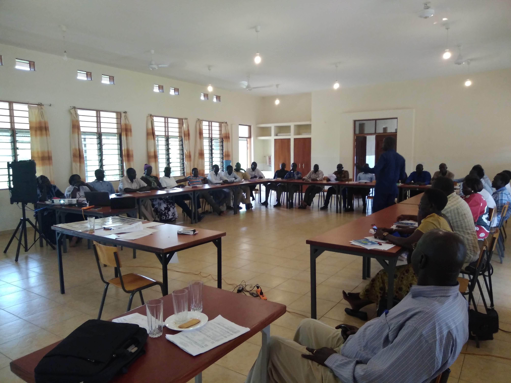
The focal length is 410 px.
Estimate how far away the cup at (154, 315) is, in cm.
167.0
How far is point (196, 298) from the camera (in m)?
1.905
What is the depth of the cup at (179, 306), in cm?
187.2
